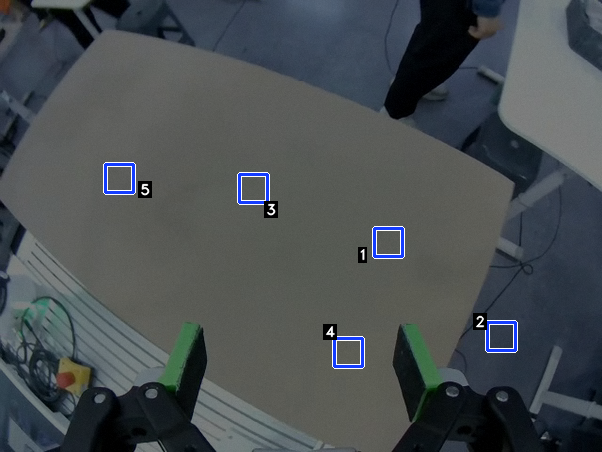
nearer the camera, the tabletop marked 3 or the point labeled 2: tabletop marked 3
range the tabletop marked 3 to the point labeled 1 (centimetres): 26.6
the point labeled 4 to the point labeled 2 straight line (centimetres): 116.9
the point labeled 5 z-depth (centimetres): 66.0
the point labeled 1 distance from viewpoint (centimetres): 58.6
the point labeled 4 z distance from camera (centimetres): 54.5
